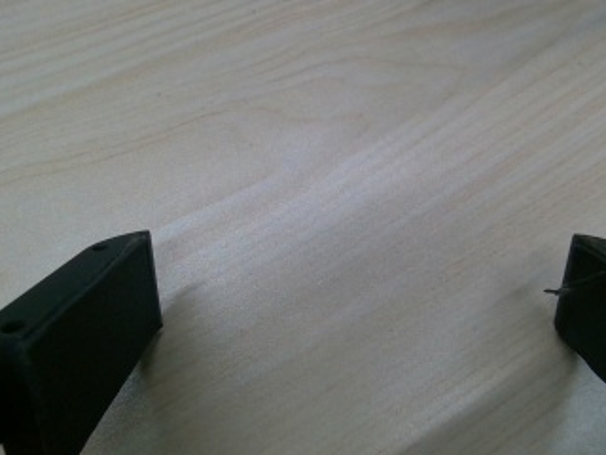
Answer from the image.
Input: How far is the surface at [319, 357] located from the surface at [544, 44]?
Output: Just about 12.9 cm.
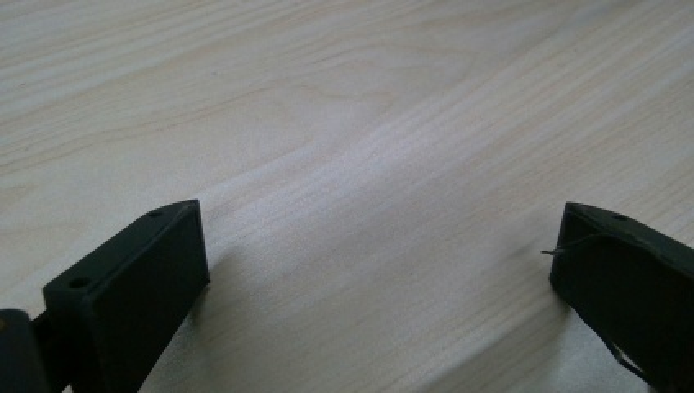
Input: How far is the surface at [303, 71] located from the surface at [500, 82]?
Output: Just about 7.3 cm.
